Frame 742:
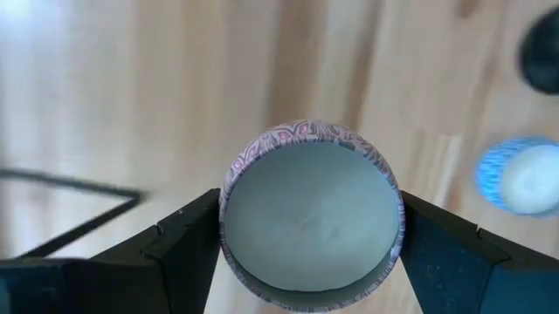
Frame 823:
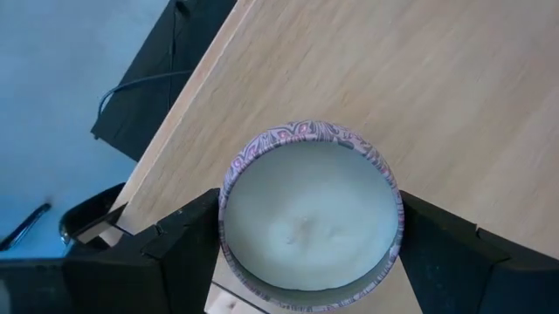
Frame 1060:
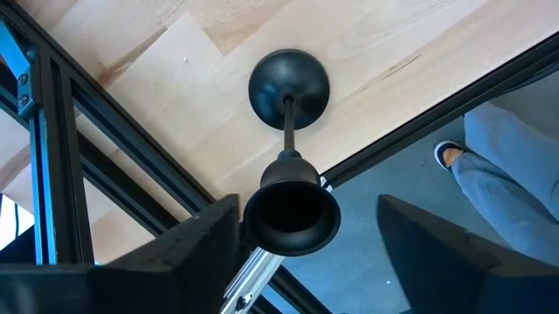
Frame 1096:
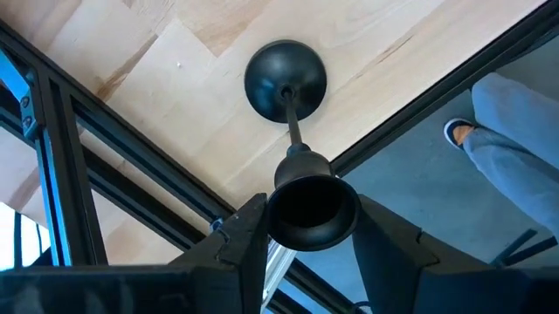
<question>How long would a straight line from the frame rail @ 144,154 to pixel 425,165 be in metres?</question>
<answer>1.254</answer>
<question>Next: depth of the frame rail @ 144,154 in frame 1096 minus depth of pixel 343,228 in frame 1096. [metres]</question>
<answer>0.171</answer>
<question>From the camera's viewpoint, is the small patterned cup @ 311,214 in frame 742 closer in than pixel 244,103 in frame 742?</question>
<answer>yep</answer>
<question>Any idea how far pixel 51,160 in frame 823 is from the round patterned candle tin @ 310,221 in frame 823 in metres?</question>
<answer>1.366</answer>
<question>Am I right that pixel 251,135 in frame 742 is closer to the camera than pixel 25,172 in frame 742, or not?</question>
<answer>yep</answer>
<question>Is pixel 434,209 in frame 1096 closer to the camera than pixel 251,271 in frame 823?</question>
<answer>nope</answer>
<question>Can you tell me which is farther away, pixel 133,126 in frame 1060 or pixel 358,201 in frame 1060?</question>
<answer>pixel 358,201 in frame 1060</answer>
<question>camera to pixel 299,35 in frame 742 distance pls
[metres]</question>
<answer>0.247</answer>
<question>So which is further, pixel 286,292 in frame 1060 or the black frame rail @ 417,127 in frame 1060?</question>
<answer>pixel 286,292 in frame 1060</answer>
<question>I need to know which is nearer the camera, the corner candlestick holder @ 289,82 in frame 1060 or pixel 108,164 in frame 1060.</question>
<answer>corner candlestick holder @ 289,82 in frame 1060</answer>
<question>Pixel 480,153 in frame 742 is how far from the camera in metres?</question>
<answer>0.246</answer>
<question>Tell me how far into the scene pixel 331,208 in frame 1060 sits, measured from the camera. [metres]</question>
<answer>0.097</answer>
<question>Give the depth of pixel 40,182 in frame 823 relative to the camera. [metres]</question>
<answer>1.111</answer>
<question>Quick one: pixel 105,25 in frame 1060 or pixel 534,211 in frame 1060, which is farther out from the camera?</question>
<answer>pixel 534,211 in frame 1060</answer>
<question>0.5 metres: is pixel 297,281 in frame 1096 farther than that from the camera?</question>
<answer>nope</answer>
